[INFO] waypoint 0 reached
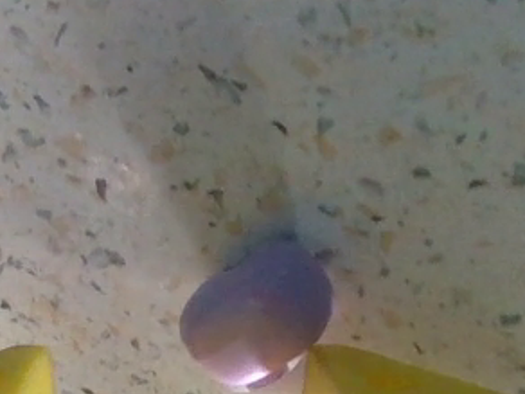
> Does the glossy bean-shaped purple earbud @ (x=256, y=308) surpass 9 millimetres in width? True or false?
true
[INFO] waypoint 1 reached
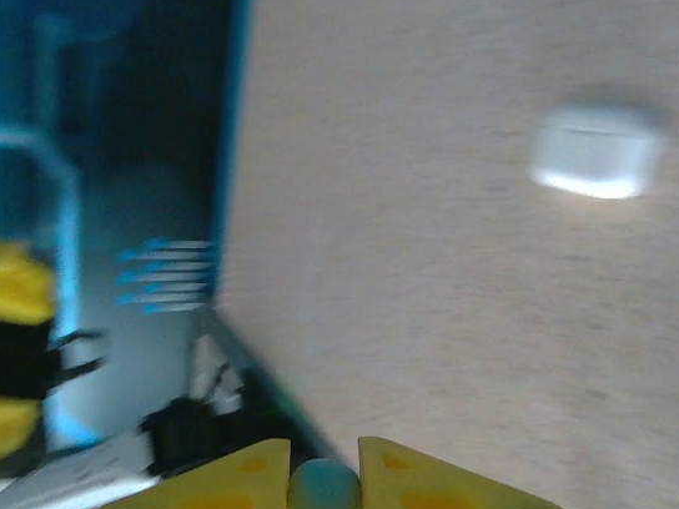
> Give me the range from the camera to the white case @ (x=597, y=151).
242 millimetres
